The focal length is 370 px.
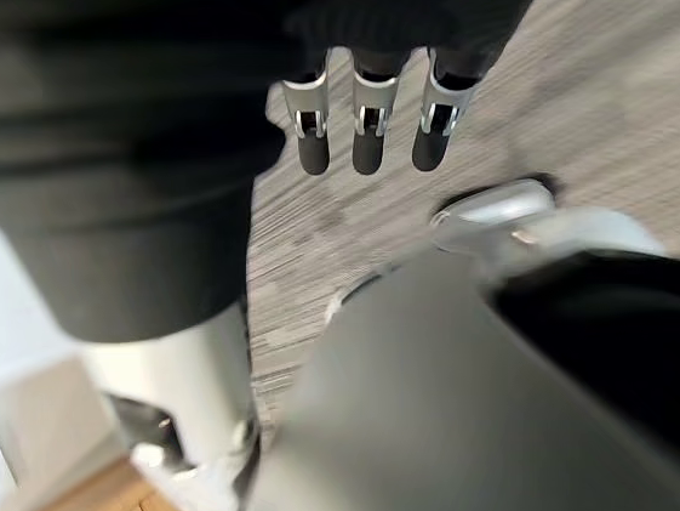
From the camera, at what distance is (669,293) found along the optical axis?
0.074m

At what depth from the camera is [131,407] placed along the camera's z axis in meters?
0.071

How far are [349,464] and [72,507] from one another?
1.167m

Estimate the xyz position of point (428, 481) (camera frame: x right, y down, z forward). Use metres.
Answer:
(0.015, 0.037, 0.060)

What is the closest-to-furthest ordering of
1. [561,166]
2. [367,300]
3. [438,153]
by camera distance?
[367,300] → [438,153] → [561,166]

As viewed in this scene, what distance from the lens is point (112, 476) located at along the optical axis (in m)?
0.942

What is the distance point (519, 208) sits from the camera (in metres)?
0.444

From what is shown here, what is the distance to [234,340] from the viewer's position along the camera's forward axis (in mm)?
76

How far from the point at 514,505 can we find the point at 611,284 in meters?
0.053

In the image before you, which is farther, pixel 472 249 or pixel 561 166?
pixel 561 166

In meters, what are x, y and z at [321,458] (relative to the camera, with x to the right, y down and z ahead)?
(-0.004, 0.046, 0.082)

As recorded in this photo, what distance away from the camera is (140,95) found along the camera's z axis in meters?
0.047

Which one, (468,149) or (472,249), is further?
(468,149)

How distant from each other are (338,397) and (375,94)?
4.33 inches

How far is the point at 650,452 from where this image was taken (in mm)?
48

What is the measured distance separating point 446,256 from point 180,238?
0.079 m

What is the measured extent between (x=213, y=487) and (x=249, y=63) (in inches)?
3.34

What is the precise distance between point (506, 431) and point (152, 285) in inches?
2.45

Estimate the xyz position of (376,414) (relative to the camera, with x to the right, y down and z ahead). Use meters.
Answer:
(0.007, 0.032, 0.074)

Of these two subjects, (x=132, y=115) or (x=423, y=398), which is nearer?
(x=132, y=115)

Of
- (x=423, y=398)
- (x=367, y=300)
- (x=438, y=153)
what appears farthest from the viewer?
(x=438, y=153)

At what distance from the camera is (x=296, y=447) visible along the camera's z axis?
9.0 centimetres

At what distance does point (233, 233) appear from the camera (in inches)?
2.62
